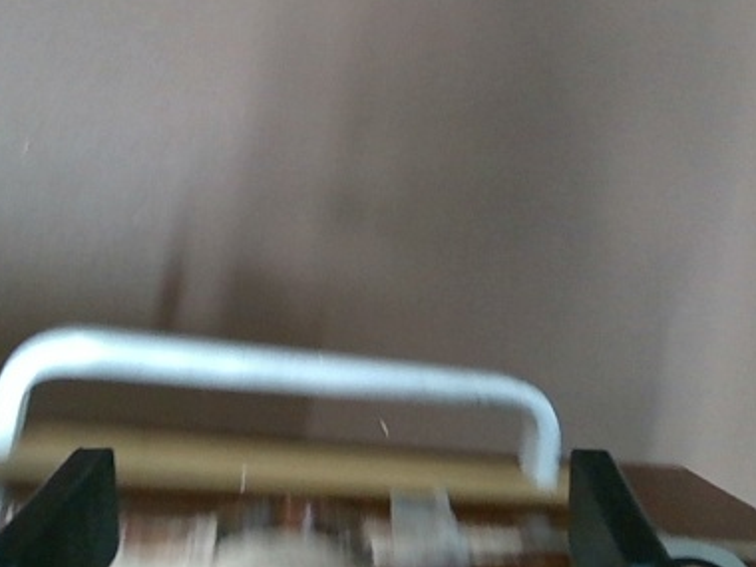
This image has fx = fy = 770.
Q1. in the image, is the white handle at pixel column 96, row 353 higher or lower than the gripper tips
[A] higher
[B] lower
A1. [A]

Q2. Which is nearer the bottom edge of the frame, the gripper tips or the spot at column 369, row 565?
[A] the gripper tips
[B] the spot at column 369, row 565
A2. [B]

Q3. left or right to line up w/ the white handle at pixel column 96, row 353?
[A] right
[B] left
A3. [B]

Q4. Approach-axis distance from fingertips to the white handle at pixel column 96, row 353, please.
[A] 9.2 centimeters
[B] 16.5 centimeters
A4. [A]

